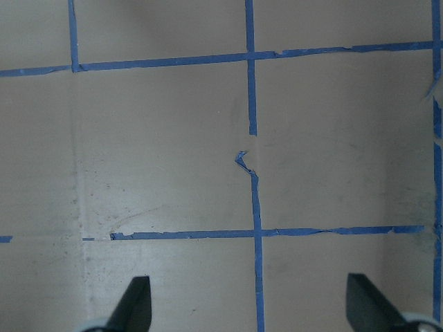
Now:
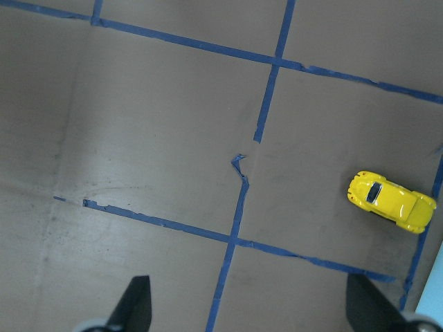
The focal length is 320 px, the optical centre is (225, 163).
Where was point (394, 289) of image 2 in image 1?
[427, 236]
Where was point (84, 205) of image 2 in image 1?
[112, 238]
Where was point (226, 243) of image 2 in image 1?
[253, 238]
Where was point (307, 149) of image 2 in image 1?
[303, 128]
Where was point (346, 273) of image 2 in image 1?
[374, 234]
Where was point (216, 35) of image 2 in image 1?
[188, 48]
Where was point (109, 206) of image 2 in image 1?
[134, 233]
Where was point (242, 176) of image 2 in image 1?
[249, 171]
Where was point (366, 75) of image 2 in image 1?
[338, 43]
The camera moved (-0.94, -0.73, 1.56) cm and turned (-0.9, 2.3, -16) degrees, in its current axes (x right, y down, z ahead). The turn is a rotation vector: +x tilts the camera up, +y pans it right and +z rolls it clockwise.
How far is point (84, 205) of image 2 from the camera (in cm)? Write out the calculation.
In image 1: (112, 238)
Lens distortion: small
Corrected for the turn = (112, 238) rotated by (0.9, -2.3, 16) degrees = (82, 198)
Parallax in y = 198 − 205 = -7 px, too small to triangulate
Depth ≈ 43.6 cm
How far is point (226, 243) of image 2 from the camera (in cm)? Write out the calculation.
In image 1: (253, 238)
Lens distortion: small
Corrected for the turn = (253, 238) rotated by (0.9, -2.3, 16) degrees = (219, 236)
Parallax in x = 219 − 226 = -7 px, too small to triangulate
Depth ≈ 42.9 cm
